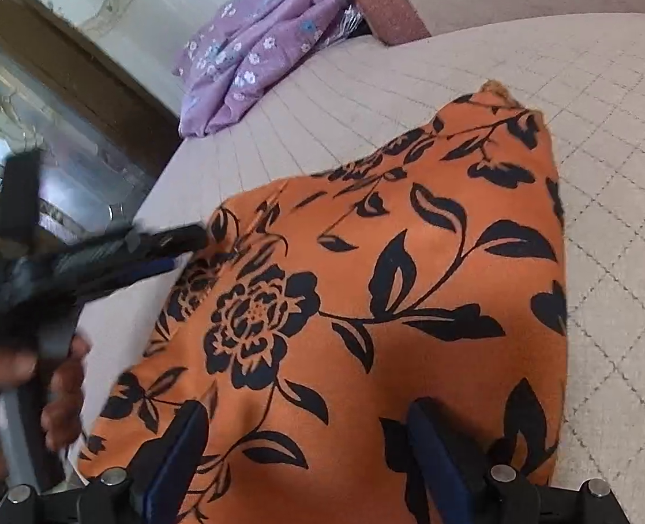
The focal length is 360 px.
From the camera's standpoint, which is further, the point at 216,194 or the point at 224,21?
the point at 224,21

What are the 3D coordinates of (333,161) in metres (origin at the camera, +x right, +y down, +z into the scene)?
(0.013, -0.108, 0.367)

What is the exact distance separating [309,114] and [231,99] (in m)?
0.234

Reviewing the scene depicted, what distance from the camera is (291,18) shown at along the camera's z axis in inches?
21.55

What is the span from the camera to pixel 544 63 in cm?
27.9

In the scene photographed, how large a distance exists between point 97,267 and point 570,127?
31.5 centimetres

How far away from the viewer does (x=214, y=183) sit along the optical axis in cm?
53.1

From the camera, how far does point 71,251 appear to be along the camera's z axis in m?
0.131

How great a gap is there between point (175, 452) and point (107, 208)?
1.062 m

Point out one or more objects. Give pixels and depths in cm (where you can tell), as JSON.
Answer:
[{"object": "purple flowered cloth", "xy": [263, 46], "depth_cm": 56.7}, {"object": "orange garment", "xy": [356, 306]}]

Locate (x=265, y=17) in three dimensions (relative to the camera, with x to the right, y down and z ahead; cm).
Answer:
(-10.5, -50.3, 58.6)

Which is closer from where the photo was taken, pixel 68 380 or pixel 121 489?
pixel 121 489

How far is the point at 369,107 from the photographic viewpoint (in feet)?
1.329

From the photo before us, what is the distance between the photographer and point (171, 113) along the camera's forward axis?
1.036 m

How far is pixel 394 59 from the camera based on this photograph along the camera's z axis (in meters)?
0.461

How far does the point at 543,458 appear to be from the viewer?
0.082m

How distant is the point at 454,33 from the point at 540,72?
0.702 feet

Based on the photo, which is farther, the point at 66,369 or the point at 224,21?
the point at 224,21
